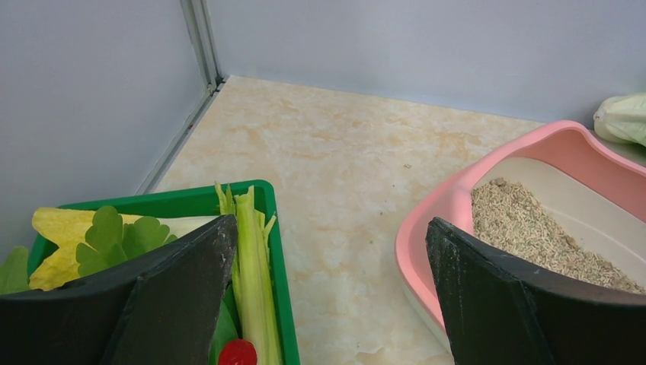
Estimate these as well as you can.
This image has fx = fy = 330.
* **the leafy green vegetable at (17,274) lateral position vs fingertips:** left 21.5 cm
* **the green tray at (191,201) lateral position vs fingertips:** left 16.0 cm
* **the green tray depth (from camera):** 38.4 cm
